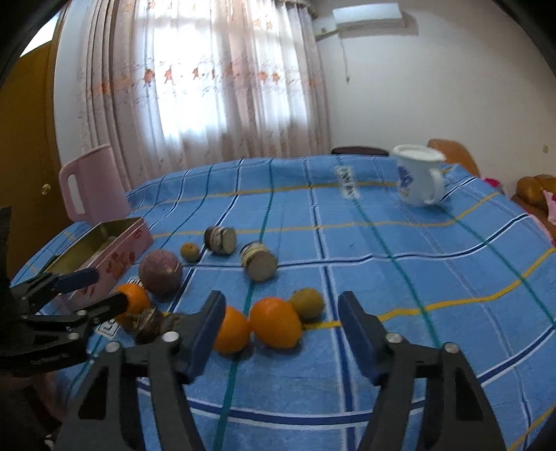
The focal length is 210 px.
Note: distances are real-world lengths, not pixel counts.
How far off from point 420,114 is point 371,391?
2.499m

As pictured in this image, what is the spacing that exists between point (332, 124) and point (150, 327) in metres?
2.676

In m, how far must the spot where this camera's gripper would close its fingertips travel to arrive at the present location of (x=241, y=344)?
0.046

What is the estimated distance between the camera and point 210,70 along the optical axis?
1057 mm

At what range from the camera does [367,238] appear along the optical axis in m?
0.249

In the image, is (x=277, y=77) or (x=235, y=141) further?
(x=277, y=77)

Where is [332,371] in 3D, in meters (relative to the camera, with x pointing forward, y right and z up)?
(0.119, 0.034, -0.088)

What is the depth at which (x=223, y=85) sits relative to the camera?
117.0cm

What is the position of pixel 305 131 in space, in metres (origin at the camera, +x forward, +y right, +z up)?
(1.977, 0.261, 1.099)

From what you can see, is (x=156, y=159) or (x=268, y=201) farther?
(x=156, y=159)

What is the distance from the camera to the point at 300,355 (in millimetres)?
134

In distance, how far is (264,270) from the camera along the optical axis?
207mm

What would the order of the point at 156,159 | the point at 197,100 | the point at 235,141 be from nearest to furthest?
the point at 156,159 → the point at 197,100 → the point at 235,141

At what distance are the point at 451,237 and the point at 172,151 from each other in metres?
1.334

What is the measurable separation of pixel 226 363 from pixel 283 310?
5.9cm

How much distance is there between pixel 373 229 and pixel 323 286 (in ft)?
0.414

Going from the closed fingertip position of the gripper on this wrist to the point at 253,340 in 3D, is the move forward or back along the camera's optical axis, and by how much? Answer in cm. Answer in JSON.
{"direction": "forward", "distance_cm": 2.0}

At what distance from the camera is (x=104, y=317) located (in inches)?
4.32

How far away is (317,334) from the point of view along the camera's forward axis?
0.148 m

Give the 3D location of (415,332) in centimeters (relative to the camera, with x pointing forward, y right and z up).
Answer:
(12.7, 10.3, -7.2)

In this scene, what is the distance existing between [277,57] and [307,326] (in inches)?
84.94

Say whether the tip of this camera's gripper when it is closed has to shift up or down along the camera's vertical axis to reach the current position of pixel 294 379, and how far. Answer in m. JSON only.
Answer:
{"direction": "down", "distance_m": 0.055}

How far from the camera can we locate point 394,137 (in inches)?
75.58

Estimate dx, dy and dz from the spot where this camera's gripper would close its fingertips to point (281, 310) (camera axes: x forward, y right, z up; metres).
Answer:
(0.012, -0.001, -0.013)

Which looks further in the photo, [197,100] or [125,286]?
[197,100]

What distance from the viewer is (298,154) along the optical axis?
6.646 ft

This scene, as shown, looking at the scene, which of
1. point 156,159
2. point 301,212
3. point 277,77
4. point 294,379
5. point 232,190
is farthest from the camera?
point 277,77
